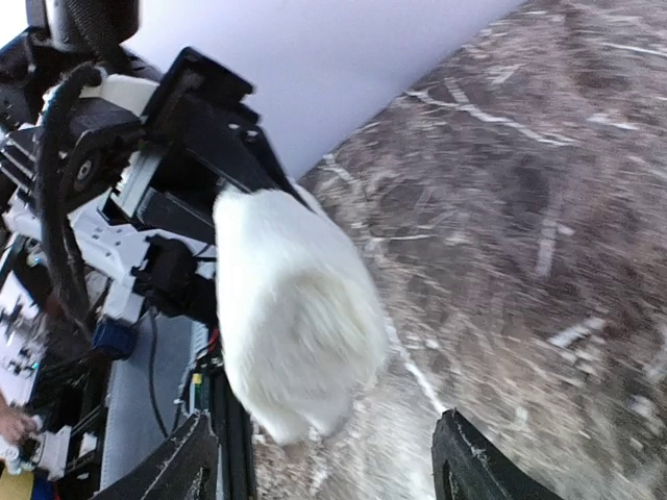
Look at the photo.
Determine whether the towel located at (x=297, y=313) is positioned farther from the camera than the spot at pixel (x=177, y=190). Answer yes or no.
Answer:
No
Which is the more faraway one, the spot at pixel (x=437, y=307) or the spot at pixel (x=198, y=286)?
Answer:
The spot at pixel (x=198, y=286), I'd say.
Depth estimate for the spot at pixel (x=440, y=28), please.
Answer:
About 464 millimeters from the camera.
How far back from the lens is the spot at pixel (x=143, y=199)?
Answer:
It's 155 millimeters away.
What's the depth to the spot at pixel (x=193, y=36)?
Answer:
430 millimeters, roughly.
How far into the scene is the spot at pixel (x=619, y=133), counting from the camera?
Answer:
About 225 millimeters.
